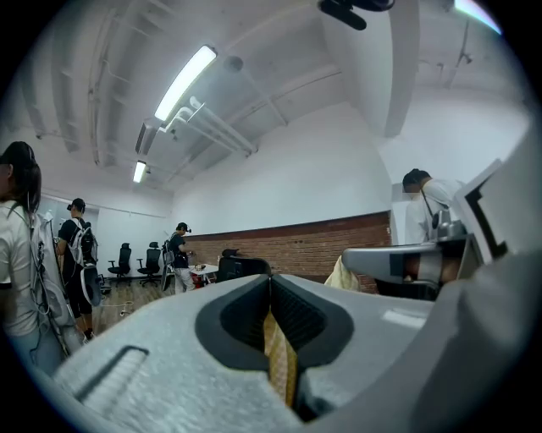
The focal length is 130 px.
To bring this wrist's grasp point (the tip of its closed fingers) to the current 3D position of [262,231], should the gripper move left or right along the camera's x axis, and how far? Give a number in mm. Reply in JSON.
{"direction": "left", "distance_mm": 136}

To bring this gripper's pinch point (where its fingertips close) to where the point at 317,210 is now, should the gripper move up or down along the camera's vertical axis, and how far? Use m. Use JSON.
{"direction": "up", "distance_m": 0.097}

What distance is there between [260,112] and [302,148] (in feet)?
2.94

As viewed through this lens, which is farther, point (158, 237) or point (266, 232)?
point (158, 237)

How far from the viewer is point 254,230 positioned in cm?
207.2

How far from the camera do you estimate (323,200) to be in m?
1.44

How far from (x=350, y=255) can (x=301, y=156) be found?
1782 mm

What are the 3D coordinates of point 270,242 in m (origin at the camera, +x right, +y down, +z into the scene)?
(-0.009, 0.427, 1.880)

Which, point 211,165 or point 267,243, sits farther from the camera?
point 211,165

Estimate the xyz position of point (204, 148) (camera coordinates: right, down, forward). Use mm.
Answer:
(-1383, -1363, 2312)

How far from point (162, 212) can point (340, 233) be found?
530.0cm

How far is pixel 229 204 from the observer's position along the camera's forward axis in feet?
7.58

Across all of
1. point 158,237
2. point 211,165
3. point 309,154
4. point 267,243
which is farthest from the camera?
point 158,237

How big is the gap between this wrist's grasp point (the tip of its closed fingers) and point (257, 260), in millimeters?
767

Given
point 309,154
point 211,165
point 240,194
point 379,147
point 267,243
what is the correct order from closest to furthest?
1. point 379,147
2. point 309,154
3. point 267,243
4. point 240,194
5. point 211,165

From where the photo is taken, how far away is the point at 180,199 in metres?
3.75

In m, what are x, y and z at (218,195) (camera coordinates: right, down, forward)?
(-1.083, -0.376, 2.528)

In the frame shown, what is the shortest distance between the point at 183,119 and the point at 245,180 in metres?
1.32

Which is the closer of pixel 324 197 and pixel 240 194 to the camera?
pixel 324 197

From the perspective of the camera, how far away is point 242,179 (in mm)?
2214

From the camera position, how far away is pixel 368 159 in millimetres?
1199

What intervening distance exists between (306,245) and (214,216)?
1914 millimetres

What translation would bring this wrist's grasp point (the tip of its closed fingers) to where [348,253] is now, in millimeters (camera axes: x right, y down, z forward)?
(84, -6, 24)

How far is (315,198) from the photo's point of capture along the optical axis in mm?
1493

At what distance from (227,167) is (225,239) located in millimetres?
1488

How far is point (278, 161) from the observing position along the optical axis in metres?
1.86

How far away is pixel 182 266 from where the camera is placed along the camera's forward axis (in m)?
1.87
